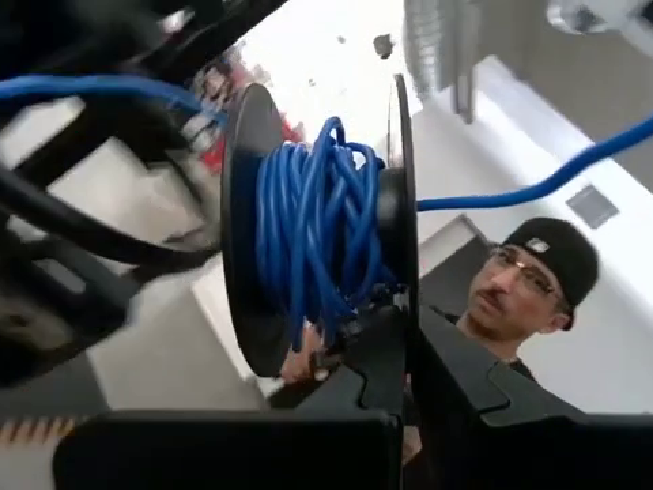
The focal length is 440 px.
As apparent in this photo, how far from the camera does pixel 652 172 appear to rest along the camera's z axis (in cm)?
280.7

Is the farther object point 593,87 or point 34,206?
point 593,87

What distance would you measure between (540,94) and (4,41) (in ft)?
12.484

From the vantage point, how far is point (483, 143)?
11.174 ft

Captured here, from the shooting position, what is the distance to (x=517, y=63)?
3.328m

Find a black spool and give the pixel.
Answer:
[249, 245]

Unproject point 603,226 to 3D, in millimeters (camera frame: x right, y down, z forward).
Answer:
(1976, -131, 2983)

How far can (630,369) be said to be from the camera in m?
2.736

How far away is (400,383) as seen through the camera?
66 mm

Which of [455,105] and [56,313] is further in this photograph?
[455,105]

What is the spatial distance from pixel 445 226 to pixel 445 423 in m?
3.512

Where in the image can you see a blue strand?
(581, 159)

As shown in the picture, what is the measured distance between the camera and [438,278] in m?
3.393

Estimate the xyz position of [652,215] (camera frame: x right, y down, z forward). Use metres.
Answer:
(2.274, -0.205, 2.883)

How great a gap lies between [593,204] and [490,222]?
28.87 inches

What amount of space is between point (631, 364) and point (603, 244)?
827 mm

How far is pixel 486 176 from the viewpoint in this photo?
3344 mm

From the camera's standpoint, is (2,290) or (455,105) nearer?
(2,290)

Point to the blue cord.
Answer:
(317,217)

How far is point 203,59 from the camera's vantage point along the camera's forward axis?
1.775 ft
